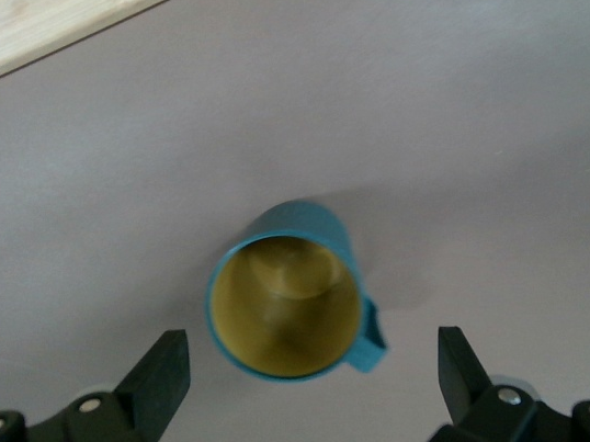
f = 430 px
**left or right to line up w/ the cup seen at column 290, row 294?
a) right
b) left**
b

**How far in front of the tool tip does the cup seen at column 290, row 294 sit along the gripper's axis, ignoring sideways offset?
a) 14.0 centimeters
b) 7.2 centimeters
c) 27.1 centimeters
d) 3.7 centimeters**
a

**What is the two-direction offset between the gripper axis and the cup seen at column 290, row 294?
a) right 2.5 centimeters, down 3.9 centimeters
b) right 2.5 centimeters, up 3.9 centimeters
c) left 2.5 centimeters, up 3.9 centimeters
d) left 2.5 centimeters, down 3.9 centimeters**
d

